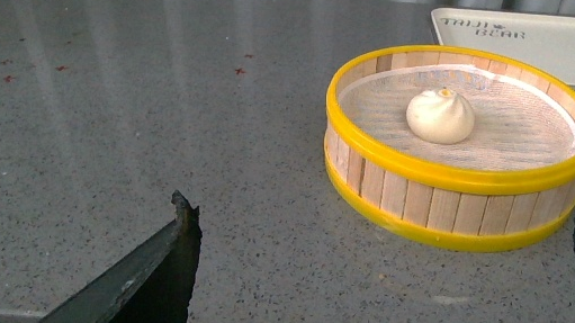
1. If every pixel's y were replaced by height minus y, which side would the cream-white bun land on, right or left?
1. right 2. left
1
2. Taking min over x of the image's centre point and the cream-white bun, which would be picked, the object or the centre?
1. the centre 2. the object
1
